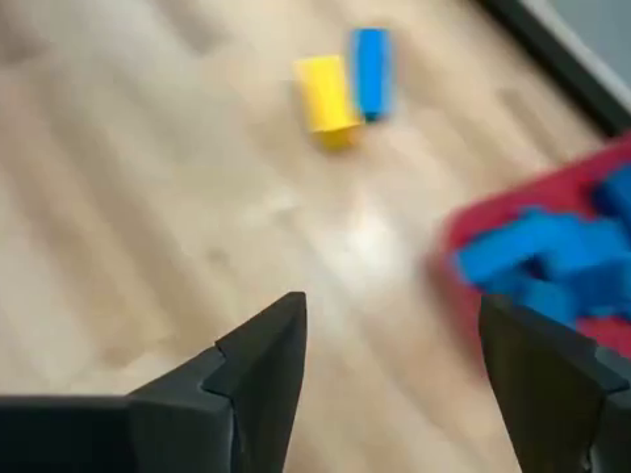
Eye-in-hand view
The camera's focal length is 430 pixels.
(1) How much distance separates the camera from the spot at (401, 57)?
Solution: 35.1cm
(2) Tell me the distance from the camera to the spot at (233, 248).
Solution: 32.0cm
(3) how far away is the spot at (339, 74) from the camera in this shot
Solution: 31.8cm
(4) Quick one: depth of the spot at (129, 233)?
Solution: 32.8cm
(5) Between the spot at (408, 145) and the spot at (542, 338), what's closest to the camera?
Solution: The spot at (542, 338)
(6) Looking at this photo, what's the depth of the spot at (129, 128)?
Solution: 35.0cm
